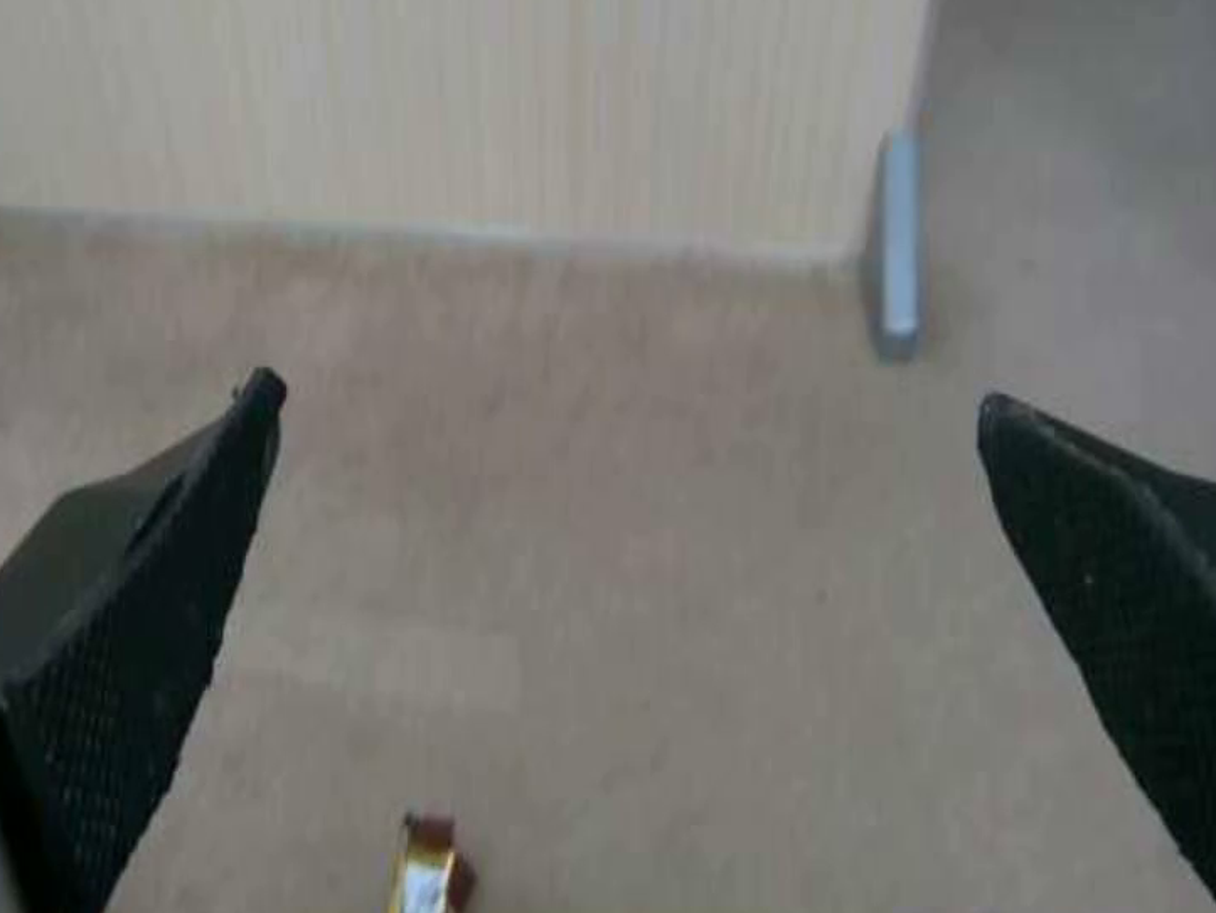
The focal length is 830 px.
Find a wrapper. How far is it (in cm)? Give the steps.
Position in the image: (428, 903)
Edge pixels: (394, 884), (470, 894)
Apparent size = sqrt((470 - 394)^2 + (894 - 884)^2) = 77 px
Physical size: about 4.0 cm
Depth = focal length * physical size / apparent size = 830 * 4.0 / 77 = 43.1 cm
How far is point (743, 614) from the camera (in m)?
0.58
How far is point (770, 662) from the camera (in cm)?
55.7
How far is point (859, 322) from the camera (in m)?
0.81
